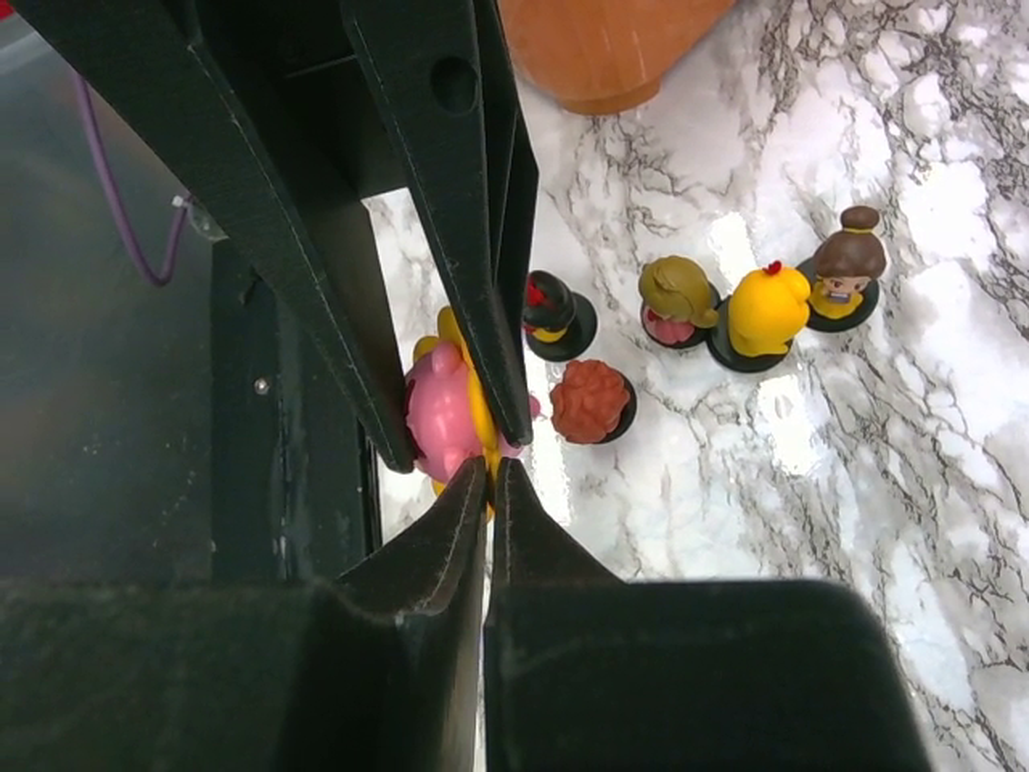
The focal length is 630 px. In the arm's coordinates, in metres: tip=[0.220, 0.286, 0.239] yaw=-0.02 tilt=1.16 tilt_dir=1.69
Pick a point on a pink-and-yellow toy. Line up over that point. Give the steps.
Pink-and-yellow toy: at (452, 425)
Spot straight below the gripper: (632, 525)
Offset right in the image ≈ -0.008 m
Offset up in the image ≈ 0.011 m
Image right, in the arm's axes = (cos(yaw), sin(yaw)) = (cos(-0.02), sin(-0.02)) = (1.000, -0.020)
Image up, in the arm's axes = (-sin(yaw), cos(yaw)) = (0.020, 1.000)
Move = offset right × image right + offset up × image up = -0.008 × (1.000, -0.020) + 0.011 × (0.020, 1.000) = (-0.008, 0.011) m
Target = tip + move = (0.220, 0.286) + (-0.008, 0.011) = (0.212, 0.297) m
Distance to move = √((-0.008)² + 0.011²) = 0.014 m
Lined up before moving (within 0.02 m)? 0.014 < 0.02, so yes
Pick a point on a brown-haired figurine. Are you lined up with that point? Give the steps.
Brown-haired figurine: at (844, 269)
Spot straight below the gripper: (632, 525)
Offset right in the image ≈ 0.116 m
Offset up in the image ≈ 0.112 m
Image right, in the arm's axes = (cos(yaw), sin(yaw)) = (cos(-0.02), sin(-0.02)) = (1.000, -0.020)
Image up, in the arm's axes = (-sin(yaw), cos(yaw)) = (0.020, 1.000)
Move = offset right × image right + offset up × image up = 0.116 × (1.000, -0.020) + 0.112 × (0.020, 1.000) = (0.118, 0.110) m
Target = tip + move = (0.220, 0.286) + (0.118, 0.110) = (0.338, 0.396) m
Distance to move = √(0.118² + 0.110²) = 0.161 m
Lined up (within 0.02 m)? 0.161 ≥ 0.02, so no
